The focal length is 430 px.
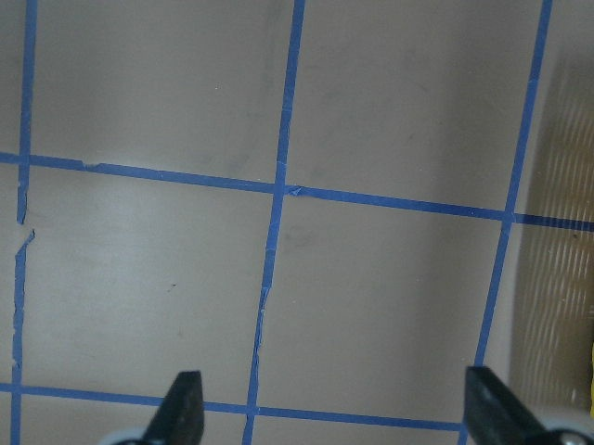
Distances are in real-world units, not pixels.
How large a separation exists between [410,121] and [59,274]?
1.250 feet

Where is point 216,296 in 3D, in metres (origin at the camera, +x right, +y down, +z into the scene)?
(-0.088, 0.079, 0.440)

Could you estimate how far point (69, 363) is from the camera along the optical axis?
44.3cm

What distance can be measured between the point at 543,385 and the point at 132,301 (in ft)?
1.488

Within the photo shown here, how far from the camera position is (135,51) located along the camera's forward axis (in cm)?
40.0

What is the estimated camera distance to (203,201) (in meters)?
0.425

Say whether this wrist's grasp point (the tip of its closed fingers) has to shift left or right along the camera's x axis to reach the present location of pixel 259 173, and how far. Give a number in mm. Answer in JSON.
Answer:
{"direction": "left", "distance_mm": 53}

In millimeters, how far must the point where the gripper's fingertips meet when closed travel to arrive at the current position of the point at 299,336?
299

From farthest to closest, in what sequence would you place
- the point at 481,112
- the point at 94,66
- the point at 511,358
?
the point at 511,358 → the point at 481,112 → the point at 94,66

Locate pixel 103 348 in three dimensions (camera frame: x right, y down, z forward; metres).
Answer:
(-0.206, 0.133, 0.442)

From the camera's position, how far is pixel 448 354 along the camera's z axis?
18.23 inches

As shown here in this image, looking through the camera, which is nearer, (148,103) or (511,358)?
(148,103)

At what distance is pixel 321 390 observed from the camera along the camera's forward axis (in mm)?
462

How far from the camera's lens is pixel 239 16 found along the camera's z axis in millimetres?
400

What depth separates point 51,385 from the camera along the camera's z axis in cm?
44.5

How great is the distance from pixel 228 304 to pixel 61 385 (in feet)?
0.641

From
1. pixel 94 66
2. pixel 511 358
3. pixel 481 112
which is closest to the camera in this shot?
pixel 94 66

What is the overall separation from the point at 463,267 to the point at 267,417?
264mm

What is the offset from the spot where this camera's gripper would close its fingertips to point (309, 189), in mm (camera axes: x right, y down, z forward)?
(-4, -90, 269)

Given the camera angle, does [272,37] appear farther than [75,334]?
No

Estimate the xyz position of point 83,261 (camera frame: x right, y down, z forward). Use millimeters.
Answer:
(-219, 42, 428)

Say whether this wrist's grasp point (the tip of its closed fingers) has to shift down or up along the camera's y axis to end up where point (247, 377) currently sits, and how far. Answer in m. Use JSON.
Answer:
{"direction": "down", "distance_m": 0.108}

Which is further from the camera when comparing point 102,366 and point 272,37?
point 102,366

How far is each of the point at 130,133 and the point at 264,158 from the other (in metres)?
0.131

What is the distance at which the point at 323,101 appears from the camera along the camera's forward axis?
416mm

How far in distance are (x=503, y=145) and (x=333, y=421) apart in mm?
343

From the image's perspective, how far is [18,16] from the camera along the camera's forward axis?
1.276 feet
